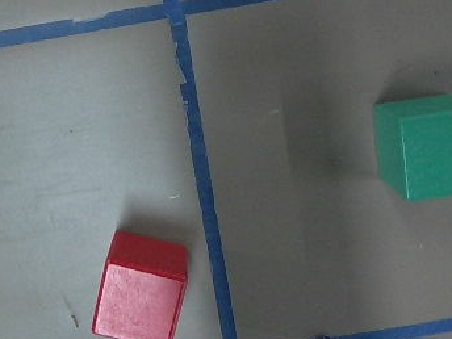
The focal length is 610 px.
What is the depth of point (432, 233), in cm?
39.9
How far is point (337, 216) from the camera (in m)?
0.399
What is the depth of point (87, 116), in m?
0.389
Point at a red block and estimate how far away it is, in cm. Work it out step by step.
Position in the image: (143, 279)
Endpoints: (101, 281), (183, 299)
Apparent span = sqrt((183 - 101)^2 + (299 - 281)^2) = 84 px
Actual span ≈ 5.0 cm
Depth = focal length * actual span / apparent span = 610 * 5.0 / 84 = 36.3 cm
